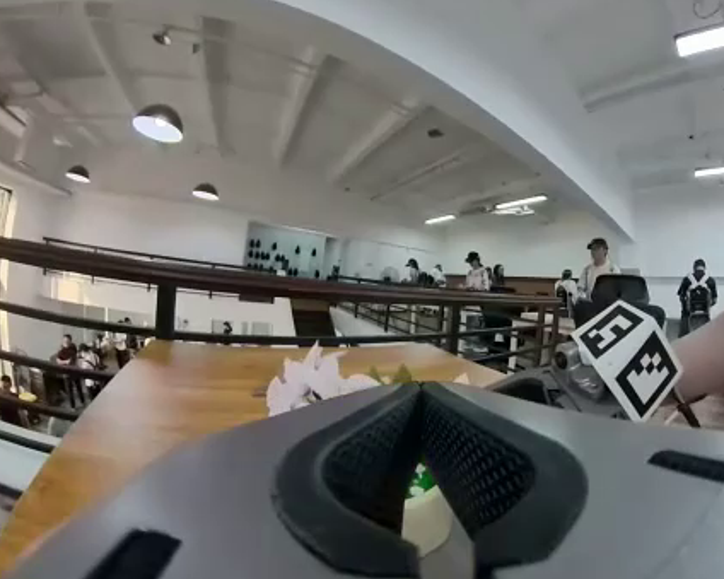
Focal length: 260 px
Q: Give an estimate of the distance between the point at (315, 82) and the point at (596, 198). [metres] Return JSON.
A: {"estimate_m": 4.08}
Q: Is the point at (315, 82) more distant from the camera than 5 m? Return JSON.
A: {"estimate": false}
Q: How far into the scene is the point at (436, 294), counting from the camera? [metres] Return JSON.
A: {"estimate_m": 1.21}
Q: The point at (434, 154) and the point at (260, 94): which is further from the camera? Return JSON.
A: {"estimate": "point at (434, 154)"}
Q: Tell me the distance from the viewpoint to the point at (385, 274). [metres] Return JSON.
A: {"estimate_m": 5.96}
